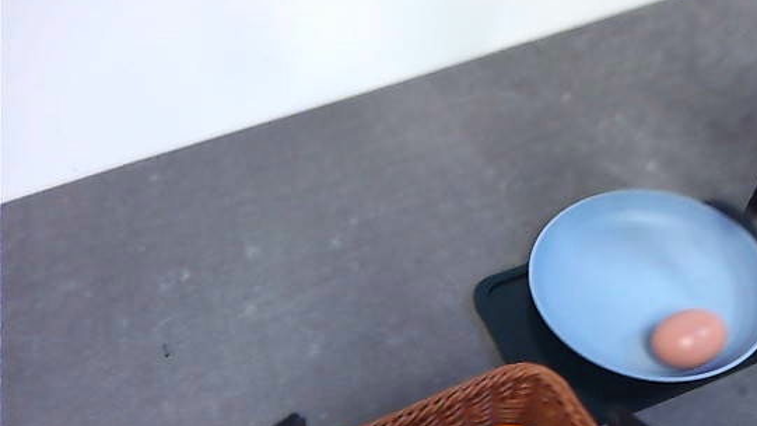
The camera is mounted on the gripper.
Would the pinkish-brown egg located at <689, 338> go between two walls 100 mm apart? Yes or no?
Yes
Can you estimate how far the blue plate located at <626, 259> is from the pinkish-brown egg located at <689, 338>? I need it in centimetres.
Roughly 12.1 cm.
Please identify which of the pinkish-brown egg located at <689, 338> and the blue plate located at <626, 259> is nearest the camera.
It's the pinkish-brown egg.
